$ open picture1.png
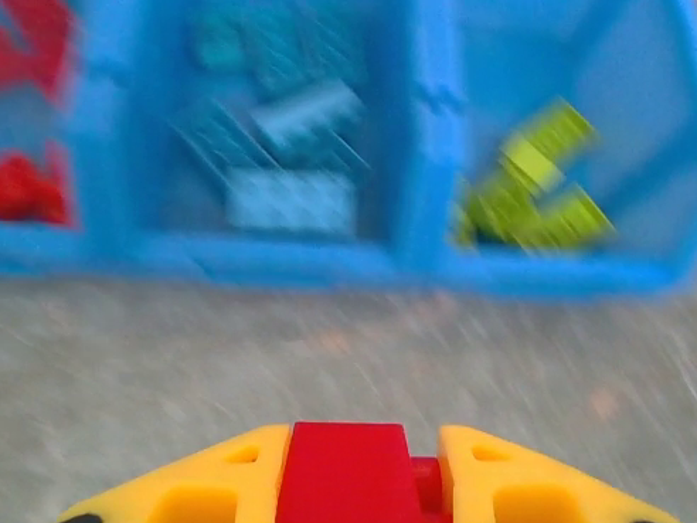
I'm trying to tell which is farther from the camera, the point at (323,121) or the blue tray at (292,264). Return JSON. {"answer": "point at (323,121)"}
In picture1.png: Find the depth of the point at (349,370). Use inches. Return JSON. {"answer_in": 12.6}
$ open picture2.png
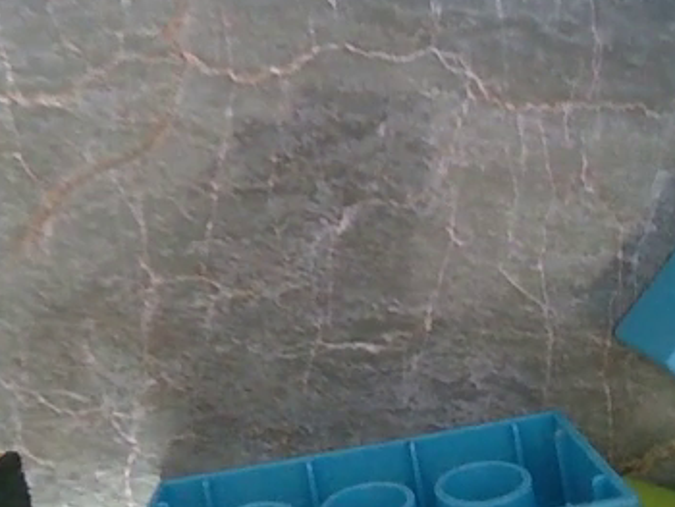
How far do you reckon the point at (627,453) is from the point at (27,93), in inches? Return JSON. {"answer_in": 4.3}
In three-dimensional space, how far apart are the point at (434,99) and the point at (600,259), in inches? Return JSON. {"answer_in": 1.4}
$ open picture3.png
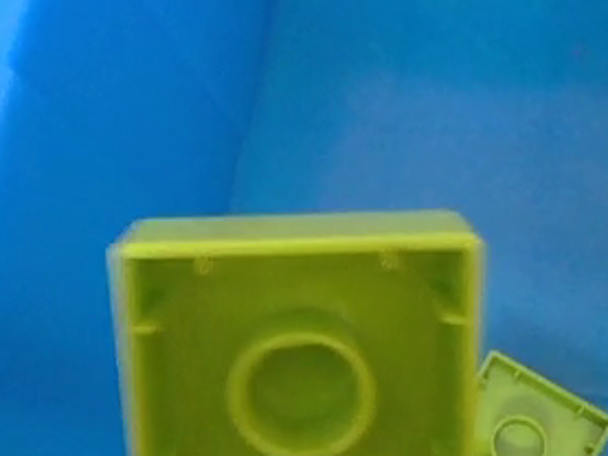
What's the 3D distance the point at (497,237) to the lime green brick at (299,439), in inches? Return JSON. {"answer_in": 6.1}
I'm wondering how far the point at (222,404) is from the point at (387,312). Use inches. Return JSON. {"answer_in": 0.7}
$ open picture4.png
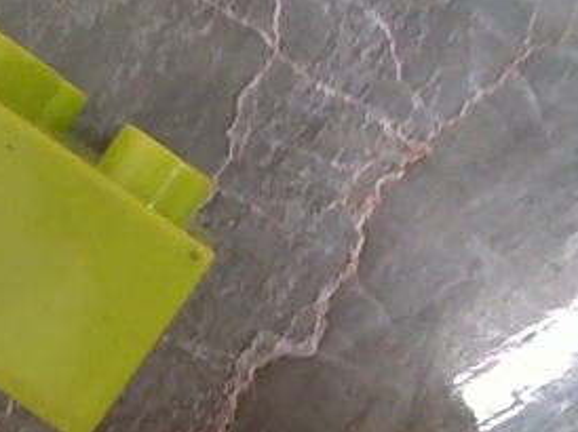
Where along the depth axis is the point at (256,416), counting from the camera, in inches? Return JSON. {"answer_in": 3.8}
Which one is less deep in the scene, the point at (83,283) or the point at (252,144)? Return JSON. {"answer": "point at (83,283)"}
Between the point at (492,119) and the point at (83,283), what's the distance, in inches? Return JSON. {"answer_in": 2.2}
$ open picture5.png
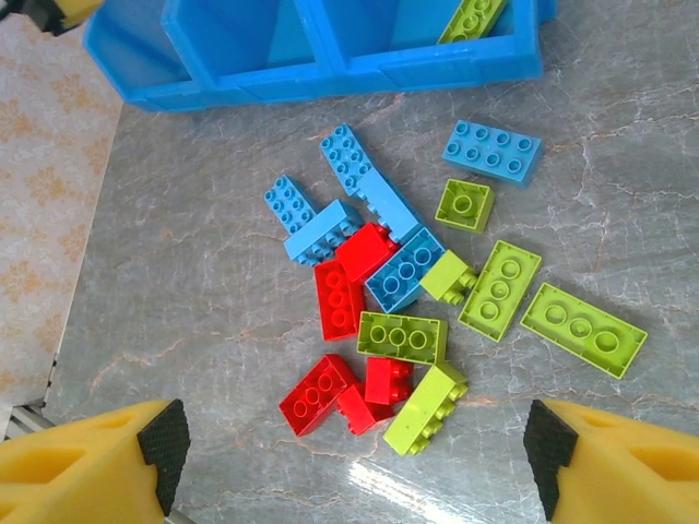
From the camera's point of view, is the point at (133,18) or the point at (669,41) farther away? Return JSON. {"answer": "point at (133,18)"}
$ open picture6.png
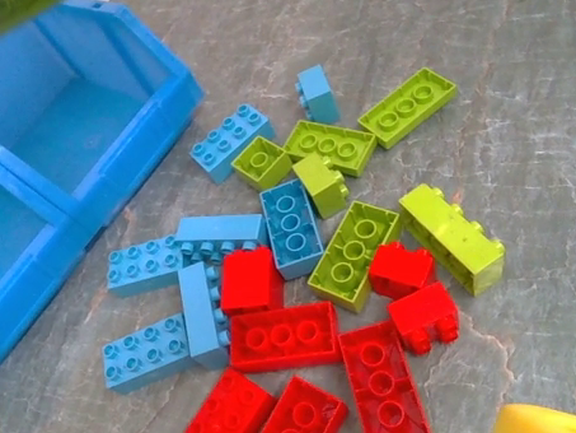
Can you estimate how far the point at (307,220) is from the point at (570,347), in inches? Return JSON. {"answer_in": 6.6}
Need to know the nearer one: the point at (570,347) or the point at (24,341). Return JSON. {"answer": "point at (570,347)"}
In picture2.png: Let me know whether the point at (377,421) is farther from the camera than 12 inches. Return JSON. {"answer": false}
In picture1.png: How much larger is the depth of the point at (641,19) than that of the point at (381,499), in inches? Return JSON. {"answer_in": 10.4}
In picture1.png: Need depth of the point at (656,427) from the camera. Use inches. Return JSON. {"answer_in": 12.9}
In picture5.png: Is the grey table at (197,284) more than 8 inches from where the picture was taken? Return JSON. {"answer": true}
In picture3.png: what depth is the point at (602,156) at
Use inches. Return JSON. {"answer_in": 8.9}
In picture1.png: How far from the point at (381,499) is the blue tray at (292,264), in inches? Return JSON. {"answer_in": 8.5}
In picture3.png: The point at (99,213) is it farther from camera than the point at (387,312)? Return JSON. {"answer": true}
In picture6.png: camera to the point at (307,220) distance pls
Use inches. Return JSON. {"answer_in": 13.7}
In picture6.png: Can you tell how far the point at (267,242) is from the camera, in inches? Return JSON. {"answer_in": 13.5}
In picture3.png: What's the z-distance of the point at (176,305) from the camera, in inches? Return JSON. {"answer_in": 3.2}
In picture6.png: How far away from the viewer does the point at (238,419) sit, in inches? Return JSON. {"answer_in": 10.9}
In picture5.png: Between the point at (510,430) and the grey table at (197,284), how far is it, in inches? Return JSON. {"answer_in": 13.4}
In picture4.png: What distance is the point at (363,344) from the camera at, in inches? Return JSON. {"answer_in": 3.9}
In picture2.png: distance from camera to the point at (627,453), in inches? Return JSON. {"answer_in": 4.7}
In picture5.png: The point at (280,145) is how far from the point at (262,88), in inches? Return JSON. {"answer_in": 2.3}
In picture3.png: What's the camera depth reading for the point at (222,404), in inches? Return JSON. {"answer_in": 3.3}
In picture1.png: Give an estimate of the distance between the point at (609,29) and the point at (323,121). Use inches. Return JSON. {"answer_in": 8.1}
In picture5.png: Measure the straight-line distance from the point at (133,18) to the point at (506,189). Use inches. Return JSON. {"answer_in": 18.3}
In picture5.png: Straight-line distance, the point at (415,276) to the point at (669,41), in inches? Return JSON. {"answer_in": 9.0}
